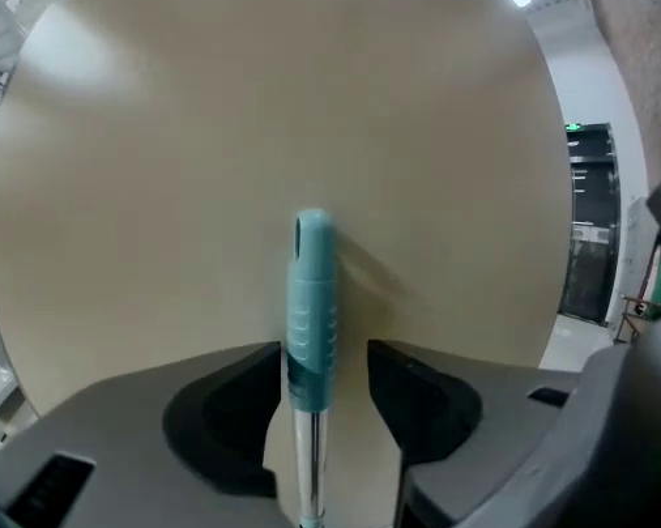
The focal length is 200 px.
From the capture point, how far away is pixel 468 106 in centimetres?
10.4

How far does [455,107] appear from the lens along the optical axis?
0.338 feet

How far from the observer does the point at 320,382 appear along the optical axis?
98mm

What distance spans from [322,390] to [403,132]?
0.153m

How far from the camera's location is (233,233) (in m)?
0.088

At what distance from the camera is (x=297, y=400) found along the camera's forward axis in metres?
0.100

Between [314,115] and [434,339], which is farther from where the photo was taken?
[434,339]

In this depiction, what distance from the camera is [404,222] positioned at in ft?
0.348

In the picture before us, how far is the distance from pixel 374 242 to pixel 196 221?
0.092m

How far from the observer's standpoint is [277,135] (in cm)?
8.3

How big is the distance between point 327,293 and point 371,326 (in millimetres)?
38

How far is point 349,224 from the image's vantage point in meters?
0.100

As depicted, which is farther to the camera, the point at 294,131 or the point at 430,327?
the point at 430,327

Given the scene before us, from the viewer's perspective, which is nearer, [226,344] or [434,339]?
[226,344]

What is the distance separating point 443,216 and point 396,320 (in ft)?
0.231

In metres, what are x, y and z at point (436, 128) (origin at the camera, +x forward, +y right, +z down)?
(0.103, 0.071, -0.088)

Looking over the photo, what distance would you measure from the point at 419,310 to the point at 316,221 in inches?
3.29

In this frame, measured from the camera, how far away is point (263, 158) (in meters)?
0.084

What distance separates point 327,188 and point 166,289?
3.98 inches

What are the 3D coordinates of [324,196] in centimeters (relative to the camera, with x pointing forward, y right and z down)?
(9.5, -0.3, -3.4)

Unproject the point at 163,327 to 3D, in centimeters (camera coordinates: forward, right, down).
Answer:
(9.1, -9.4, 3.8)
